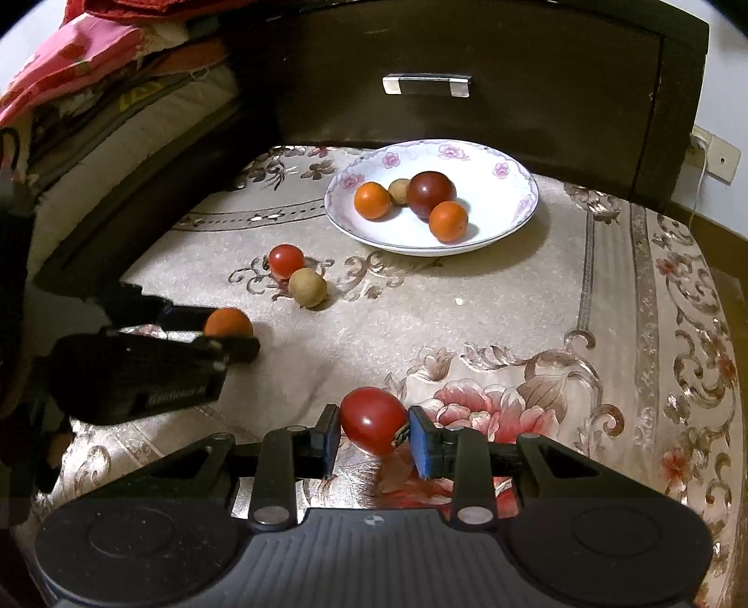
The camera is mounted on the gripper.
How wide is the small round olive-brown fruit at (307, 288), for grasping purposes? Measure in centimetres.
2.9 centimetres
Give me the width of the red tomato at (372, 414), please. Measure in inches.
1.0 inches
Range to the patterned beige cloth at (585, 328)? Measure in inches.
7.9 inches
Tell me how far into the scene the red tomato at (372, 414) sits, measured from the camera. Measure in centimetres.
13.0 centimetres
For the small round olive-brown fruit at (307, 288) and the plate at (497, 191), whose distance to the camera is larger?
the plate
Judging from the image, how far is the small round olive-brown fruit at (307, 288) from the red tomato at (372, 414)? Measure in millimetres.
130 millimetres
